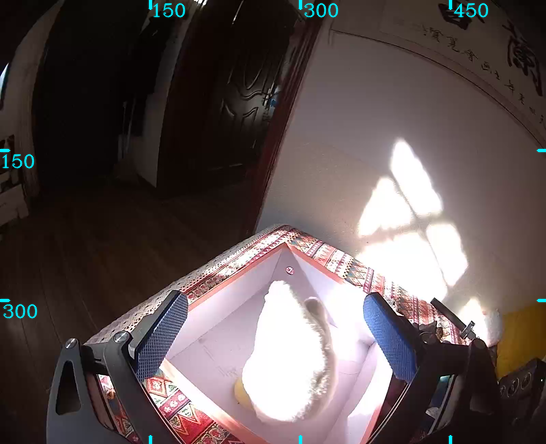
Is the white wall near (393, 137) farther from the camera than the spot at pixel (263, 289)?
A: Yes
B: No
A

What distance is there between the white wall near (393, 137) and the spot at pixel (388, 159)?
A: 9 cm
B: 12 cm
A

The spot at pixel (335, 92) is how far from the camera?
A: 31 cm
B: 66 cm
B

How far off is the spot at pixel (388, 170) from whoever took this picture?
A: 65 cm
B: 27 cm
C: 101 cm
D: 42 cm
A

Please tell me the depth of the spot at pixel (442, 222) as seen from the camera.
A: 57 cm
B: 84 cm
A

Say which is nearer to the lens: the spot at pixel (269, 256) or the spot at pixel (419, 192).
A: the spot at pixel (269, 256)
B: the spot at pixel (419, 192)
A

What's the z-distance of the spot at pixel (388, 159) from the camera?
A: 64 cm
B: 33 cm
A

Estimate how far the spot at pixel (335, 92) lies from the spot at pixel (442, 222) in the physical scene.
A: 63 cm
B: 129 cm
A

